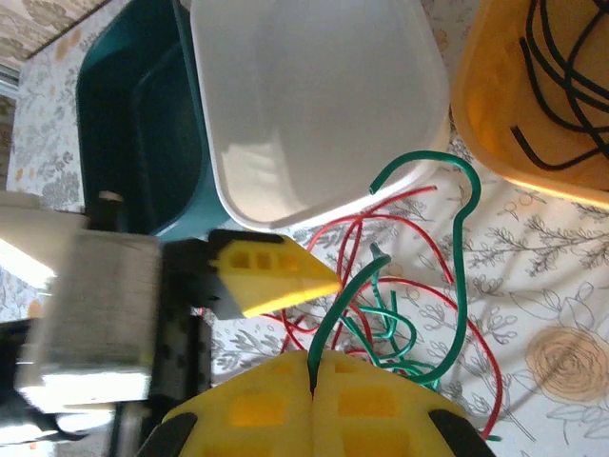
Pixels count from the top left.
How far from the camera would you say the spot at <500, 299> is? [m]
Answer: It's about 0.219 metres away.
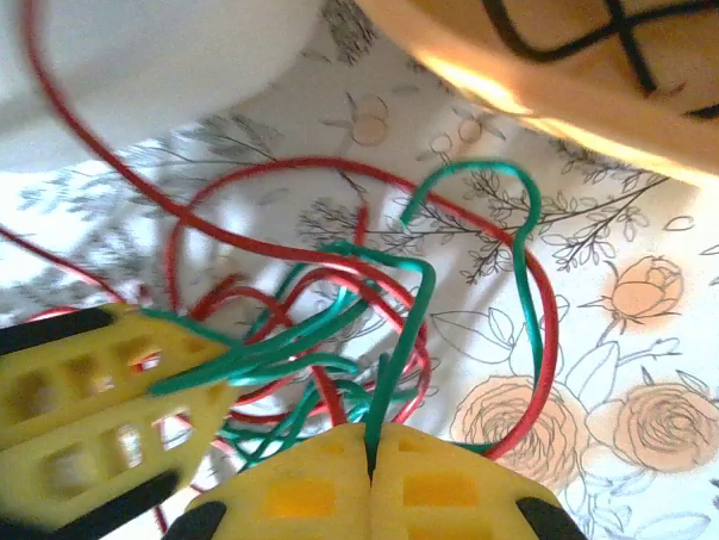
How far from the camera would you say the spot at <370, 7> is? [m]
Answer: It's about 0.076 metres away.
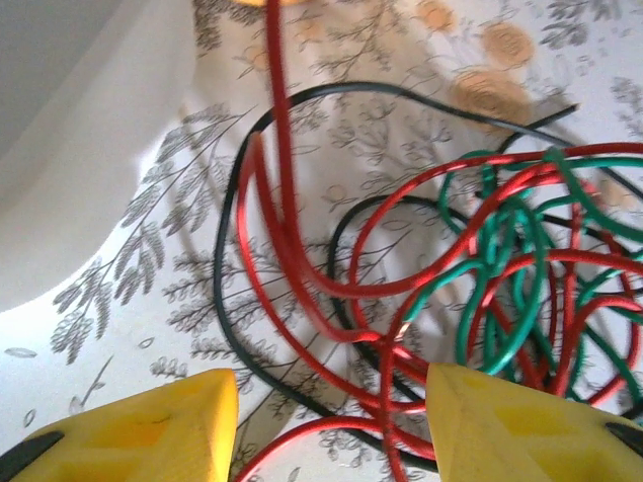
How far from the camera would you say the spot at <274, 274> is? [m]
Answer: It's about 0.137 metres away.
